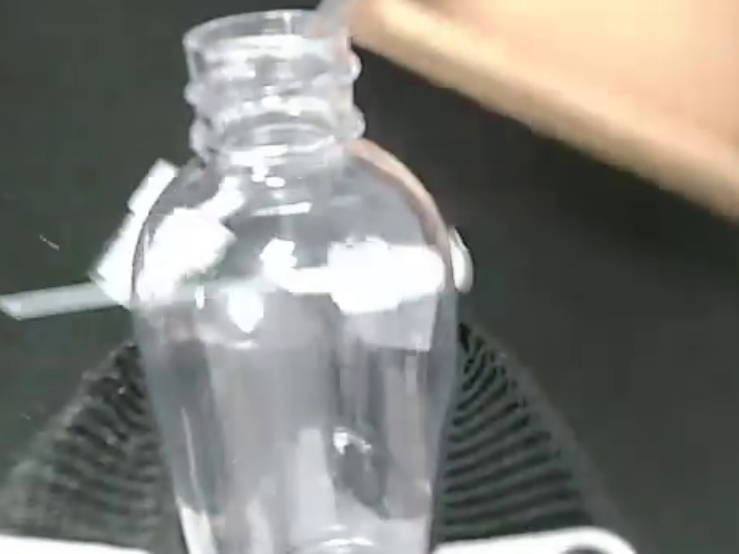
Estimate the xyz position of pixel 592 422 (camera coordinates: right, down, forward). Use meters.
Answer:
(0.080, 0.052, 0.263)

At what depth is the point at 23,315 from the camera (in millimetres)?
224

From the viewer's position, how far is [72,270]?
225 millimetres

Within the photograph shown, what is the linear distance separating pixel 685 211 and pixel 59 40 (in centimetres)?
21.3

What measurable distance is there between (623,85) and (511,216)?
0.059m

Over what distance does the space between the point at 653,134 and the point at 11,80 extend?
18.6cm

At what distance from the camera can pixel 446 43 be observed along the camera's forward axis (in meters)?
0.190

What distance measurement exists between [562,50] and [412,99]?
54mm

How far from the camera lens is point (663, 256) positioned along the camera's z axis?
0.255 meters

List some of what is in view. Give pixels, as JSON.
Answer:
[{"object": "clear bottle", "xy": [281, 291]}, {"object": "held bottle", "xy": [297, 369]}]

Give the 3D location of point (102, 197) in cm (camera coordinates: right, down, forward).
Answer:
(-8.2, -2.5, 22.2)

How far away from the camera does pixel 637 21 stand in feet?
0.790

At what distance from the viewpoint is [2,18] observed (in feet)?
0.674

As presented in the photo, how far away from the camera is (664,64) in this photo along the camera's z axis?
0.245 meters

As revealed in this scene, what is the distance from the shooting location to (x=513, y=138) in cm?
23.9
